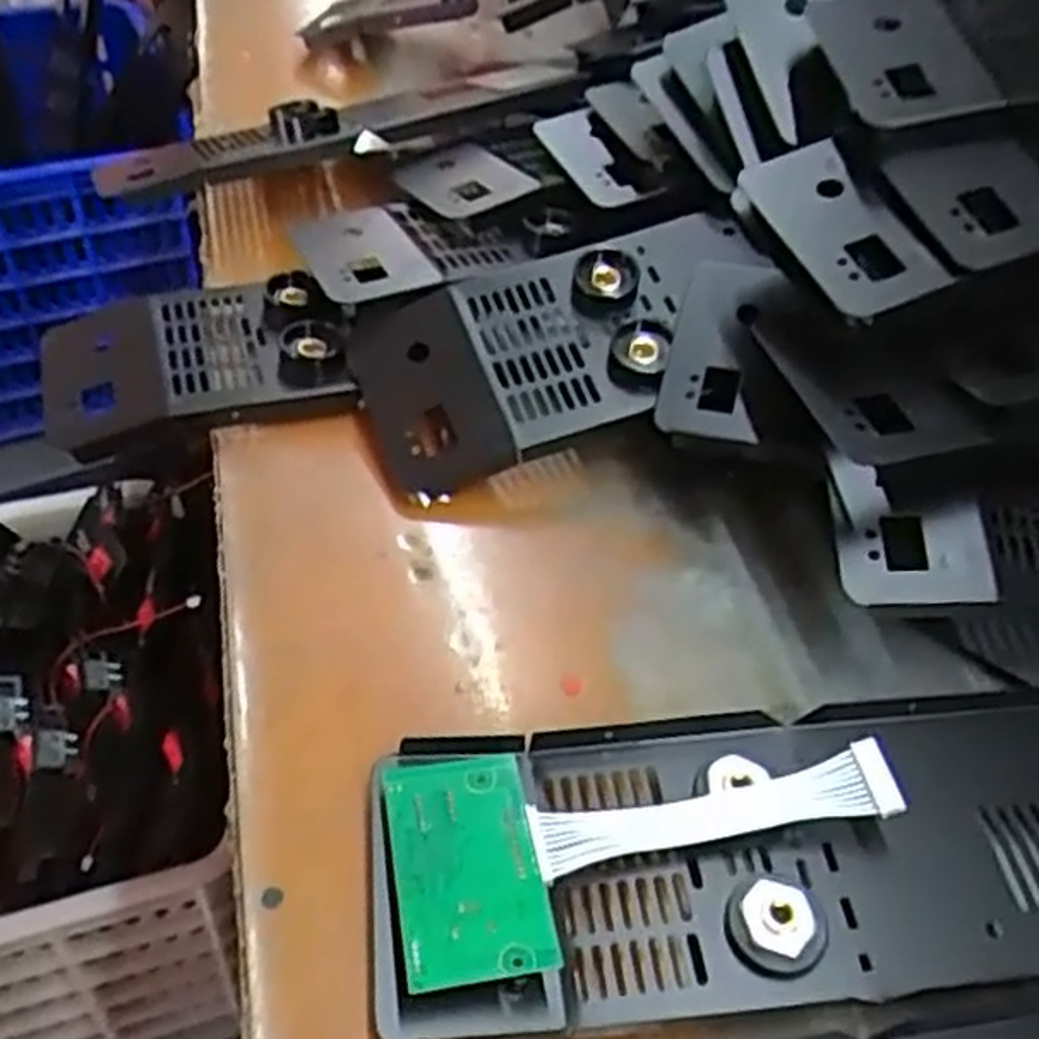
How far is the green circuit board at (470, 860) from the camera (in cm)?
32.7
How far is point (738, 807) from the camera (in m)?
0.331
